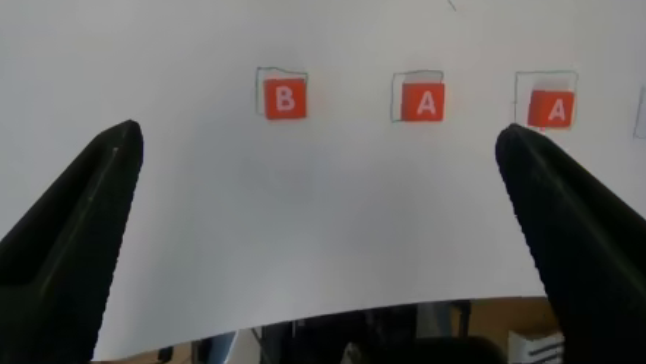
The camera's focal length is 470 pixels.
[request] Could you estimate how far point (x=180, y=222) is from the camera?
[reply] 37.3 centimeters
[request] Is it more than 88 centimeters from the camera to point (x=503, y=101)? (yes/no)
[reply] no
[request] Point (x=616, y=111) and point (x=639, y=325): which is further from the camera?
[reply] point (x=616, y=111)
